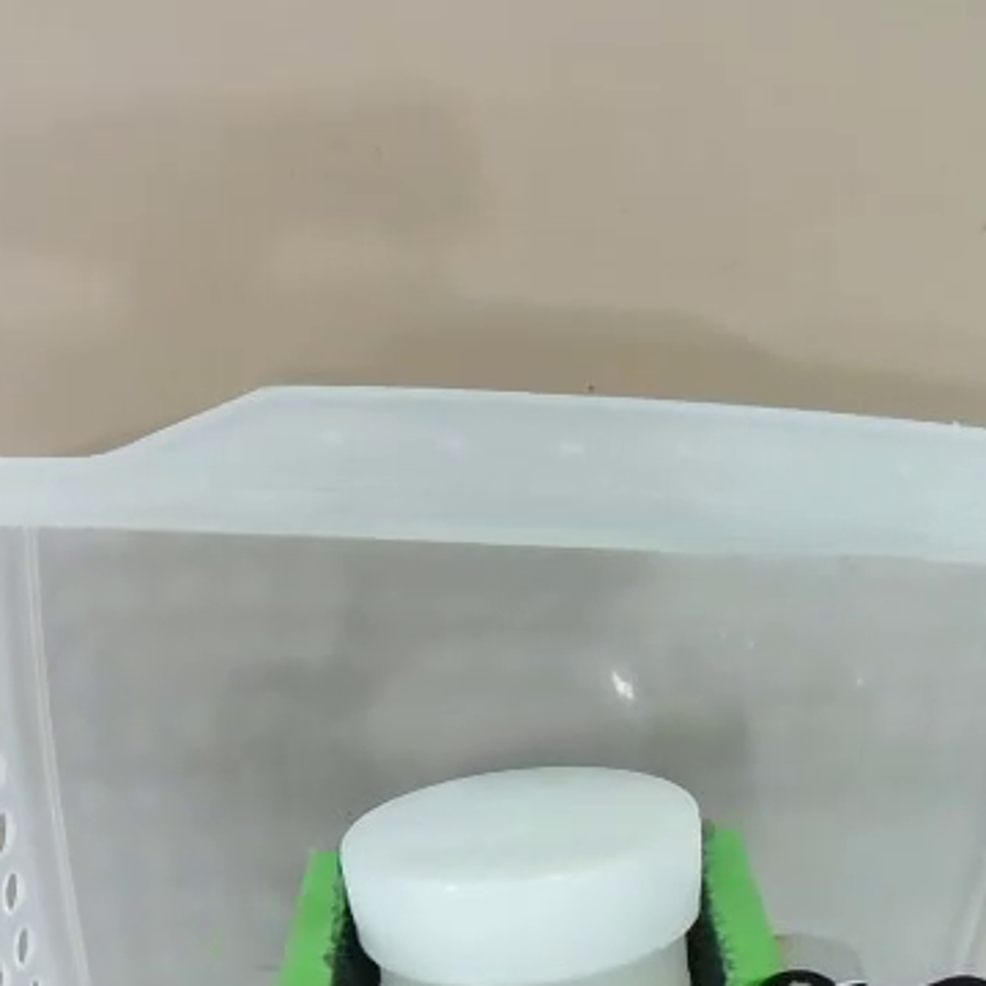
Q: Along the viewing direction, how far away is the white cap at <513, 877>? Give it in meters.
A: 0.123 m.
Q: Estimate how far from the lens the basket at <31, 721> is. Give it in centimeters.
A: 16.3 cm.
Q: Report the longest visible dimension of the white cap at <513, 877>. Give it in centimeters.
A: 4.8 cm.
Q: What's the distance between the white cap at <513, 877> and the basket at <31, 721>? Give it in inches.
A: 3.7 in.
